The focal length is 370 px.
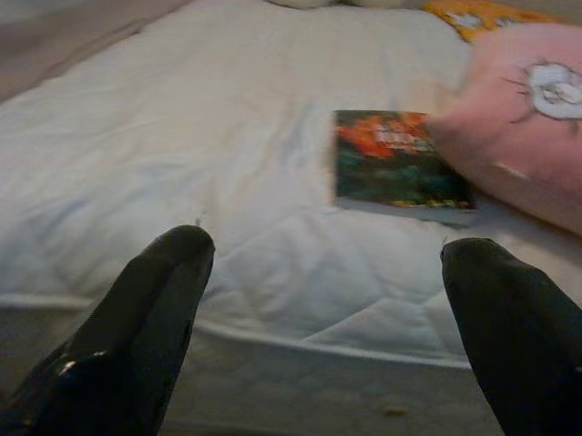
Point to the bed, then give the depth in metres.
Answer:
(182, 135), 0.443 metres

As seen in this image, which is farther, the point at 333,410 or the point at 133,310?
the point at 333,410

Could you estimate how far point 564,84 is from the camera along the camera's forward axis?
34.6 centimetres

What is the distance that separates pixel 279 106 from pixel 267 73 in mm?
139

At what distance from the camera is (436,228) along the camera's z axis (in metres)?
0.372

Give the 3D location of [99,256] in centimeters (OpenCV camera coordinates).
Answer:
(-17.4, 3.1, 32.8)

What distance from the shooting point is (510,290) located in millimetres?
72

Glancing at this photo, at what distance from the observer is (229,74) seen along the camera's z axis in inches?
24.36

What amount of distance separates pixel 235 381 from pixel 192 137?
0.280 m

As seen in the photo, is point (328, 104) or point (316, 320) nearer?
point (316, 320)

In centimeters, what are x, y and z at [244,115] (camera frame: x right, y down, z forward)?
(-7.0, -14.2, 49.9)

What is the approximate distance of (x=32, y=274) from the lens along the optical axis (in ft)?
1.063

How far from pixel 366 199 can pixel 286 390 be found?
0.221m

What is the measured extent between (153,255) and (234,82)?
0.566m

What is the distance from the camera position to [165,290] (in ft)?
0.229

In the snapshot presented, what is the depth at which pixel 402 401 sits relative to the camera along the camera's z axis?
15.95 inches

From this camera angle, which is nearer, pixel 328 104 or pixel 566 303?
pixel 566 303

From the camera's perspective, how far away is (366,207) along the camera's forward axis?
1.222 ft
